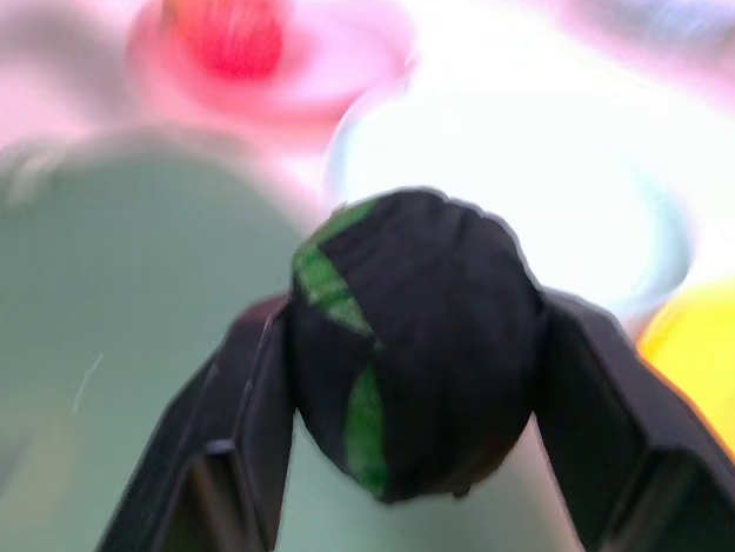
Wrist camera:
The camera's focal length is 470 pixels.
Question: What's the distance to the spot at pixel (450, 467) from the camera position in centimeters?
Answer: 7

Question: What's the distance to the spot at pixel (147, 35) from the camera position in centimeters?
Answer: 34

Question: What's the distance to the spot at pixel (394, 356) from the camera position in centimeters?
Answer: 7

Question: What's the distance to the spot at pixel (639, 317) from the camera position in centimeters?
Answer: 23

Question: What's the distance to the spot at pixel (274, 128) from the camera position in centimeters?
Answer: 30

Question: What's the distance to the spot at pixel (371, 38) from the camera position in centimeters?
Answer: 37

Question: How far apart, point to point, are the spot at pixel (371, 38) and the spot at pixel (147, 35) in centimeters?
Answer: 17

